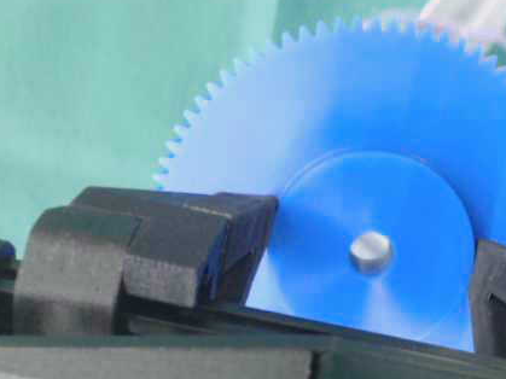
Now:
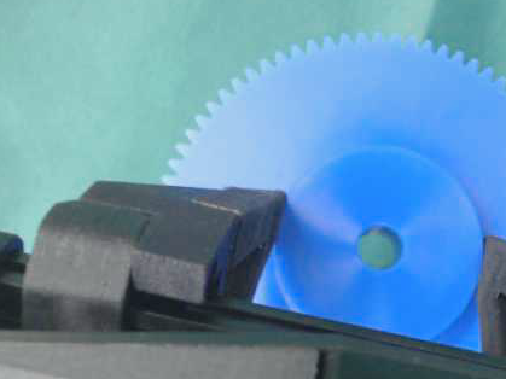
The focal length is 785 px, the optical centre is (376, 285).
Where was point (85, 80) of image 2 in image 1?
out of view
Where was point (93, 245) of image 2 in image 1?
moved
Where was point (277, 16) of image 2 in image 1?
out of view
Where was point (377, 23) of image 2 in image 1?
out of view
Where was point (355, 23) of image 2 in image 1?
out of view
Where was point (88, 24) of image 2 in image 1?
out of view
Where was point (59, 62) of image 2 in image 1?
out of view
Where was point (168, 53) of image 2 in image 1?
out of view
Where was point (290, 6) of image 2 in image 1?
out of view
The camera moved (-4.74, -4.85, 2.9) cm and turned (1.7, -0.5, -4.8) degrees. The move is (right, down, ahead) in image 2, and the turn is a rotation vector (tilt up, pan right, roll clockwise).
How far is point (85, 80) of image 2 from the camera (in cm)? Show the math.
Match in image 1: out of view, so can't triangulate
Estimated depth ≈ 27.4 cm
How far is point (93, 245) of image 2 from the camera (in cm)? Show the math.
Match in image 1: it moved, so can't triangulate
Estimated depth ≈ 11.6 cm
